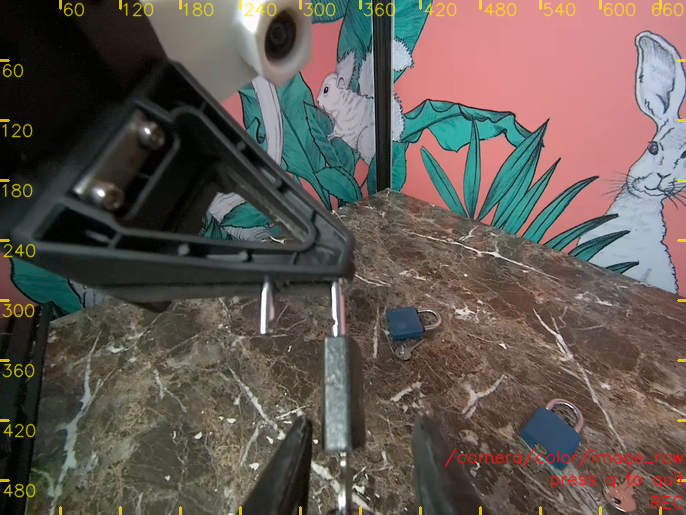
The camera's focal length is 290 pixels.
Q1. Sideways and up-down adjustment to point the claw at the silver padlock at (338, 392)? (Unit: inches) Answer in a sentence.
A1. Shift 0 in to the left and 1 in up.

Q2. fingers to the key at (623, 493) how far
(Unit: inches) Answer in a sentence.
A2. It measures 11 in.

